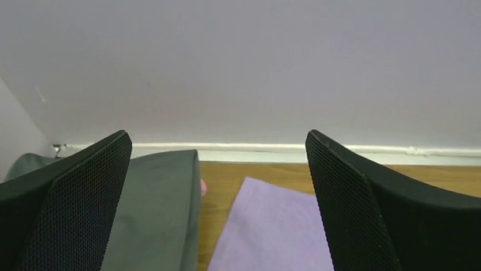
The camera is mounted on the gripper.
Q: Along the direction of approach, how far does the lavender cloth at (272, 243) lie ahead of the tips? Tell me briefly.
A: I'd say 3.1cm.
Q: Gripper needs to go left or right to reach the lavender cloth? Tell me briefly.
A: The answer is right.
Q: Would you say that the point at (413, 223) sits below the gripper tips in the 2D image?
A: Yes.
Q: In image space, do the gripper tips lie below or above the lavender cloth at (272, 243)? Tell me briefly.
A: The gripper tips appear above the lavender cloth at (272, 243) in the photo.
